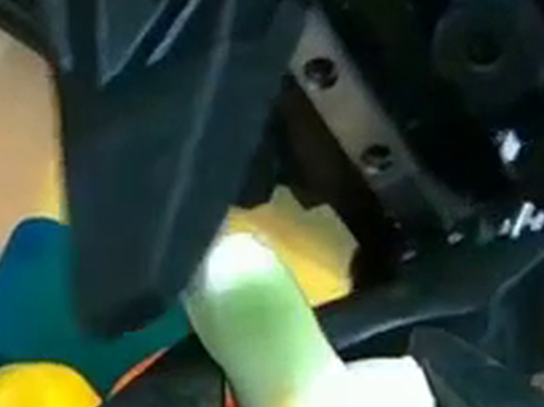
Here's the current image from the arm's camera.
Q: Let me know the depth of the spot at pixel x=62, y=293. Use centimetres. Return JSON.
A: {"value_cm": 33.3}
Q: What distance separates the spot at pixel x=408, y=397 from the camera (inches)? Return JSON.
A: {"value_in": 3.8}
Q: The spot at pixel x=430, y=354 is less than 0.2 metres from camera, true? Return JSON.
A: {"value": true}
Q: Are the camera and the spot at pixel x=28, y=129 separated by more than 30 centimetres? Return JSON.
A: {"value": true}
